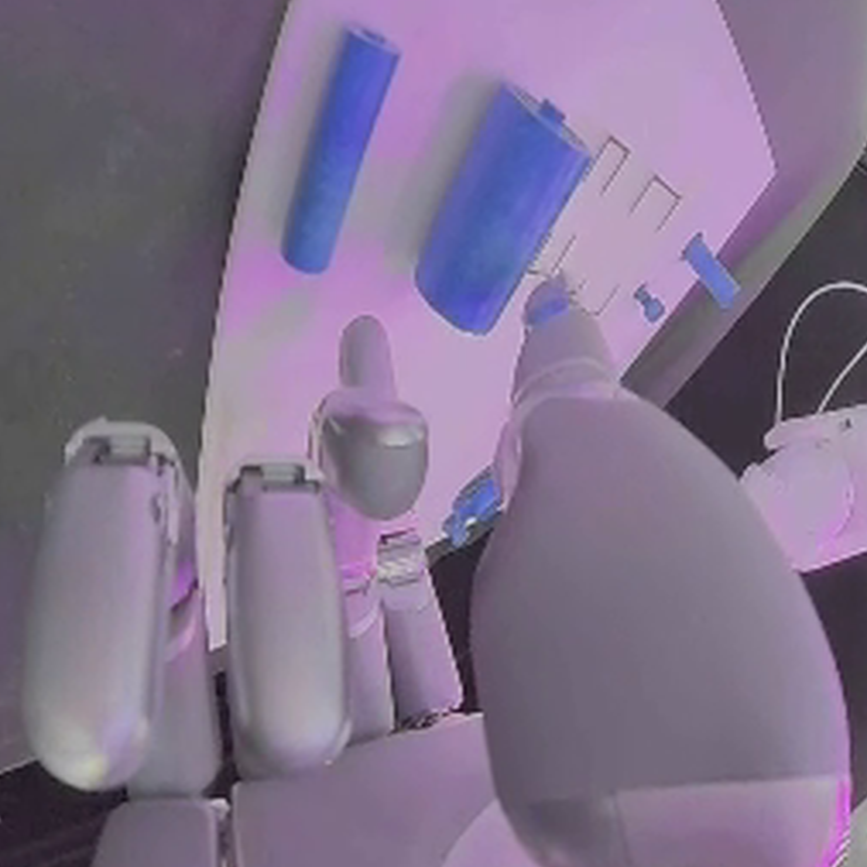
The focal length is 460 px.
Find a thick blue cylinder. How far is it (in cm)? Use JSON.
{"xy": [364, 66], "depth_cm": 8.1}
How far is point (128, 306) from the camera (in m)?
0.101
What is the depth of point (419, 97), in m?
0.110
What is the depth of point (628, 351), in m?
0.379
